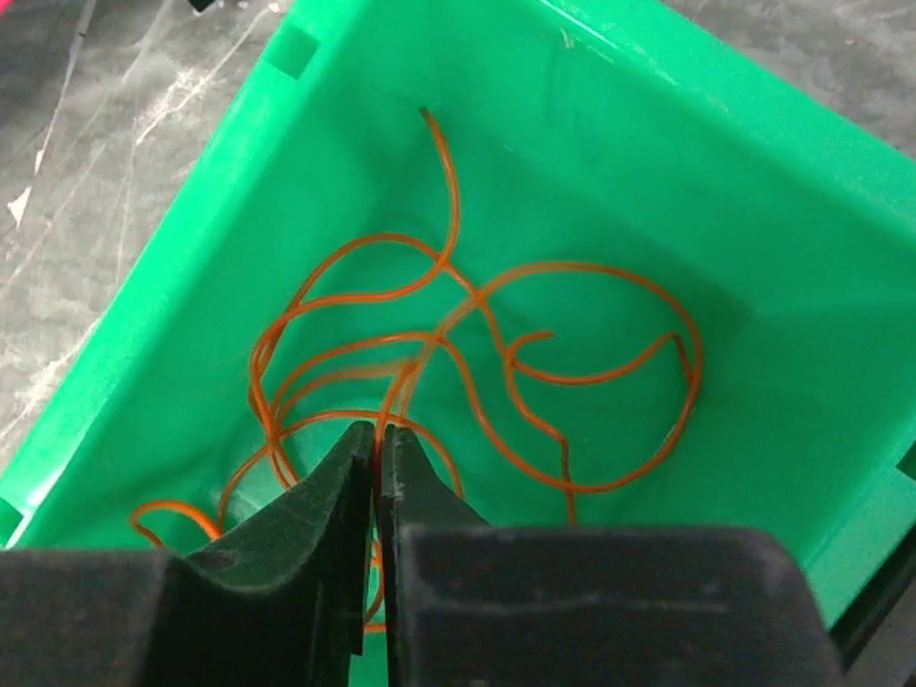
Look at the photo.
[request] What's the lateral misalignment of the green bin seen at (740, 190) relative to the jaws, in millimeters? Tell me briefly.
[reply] 62 millimeters to the right or so.
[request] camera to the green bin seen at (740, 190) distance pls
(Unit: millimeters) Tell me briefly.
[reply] Roughly 112 millimeters.
